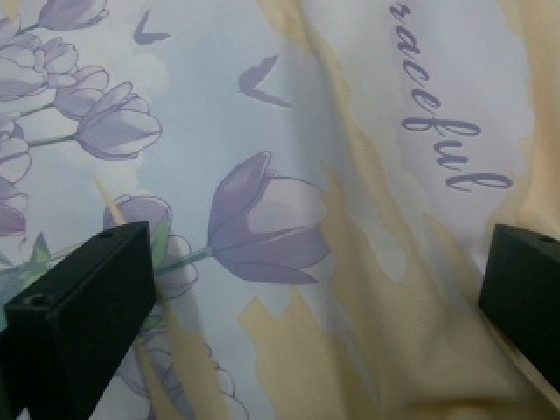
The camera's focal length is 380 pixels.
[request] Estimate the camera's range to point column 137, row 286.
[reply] 84 mm
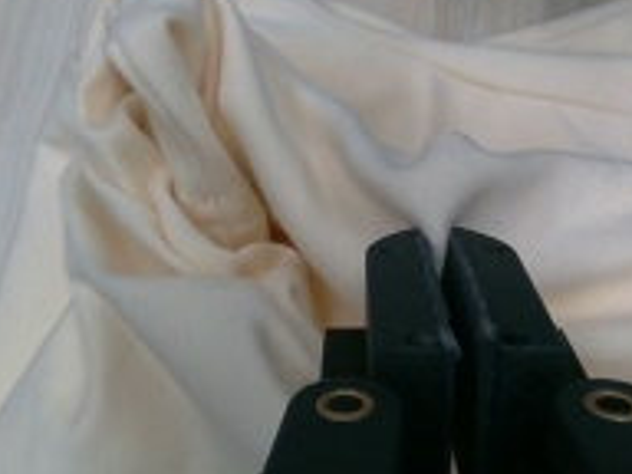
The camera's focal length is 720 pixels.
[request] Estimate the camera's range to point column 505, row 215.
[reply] 148 mm
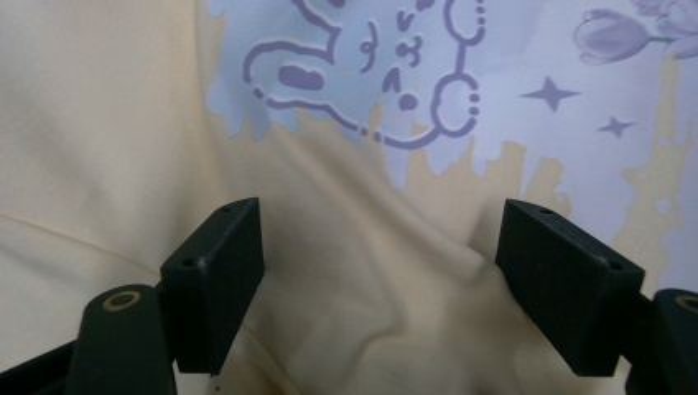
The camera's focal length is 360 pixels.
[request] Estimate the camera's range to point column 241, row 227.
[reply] 78 mm
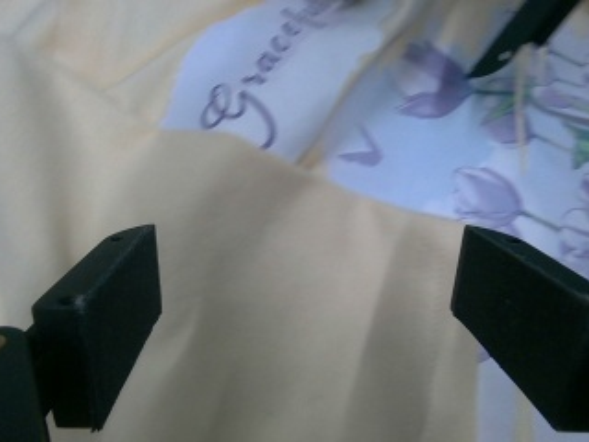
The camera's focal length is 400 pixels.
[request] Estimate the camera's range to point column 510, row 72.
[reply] 166 mm
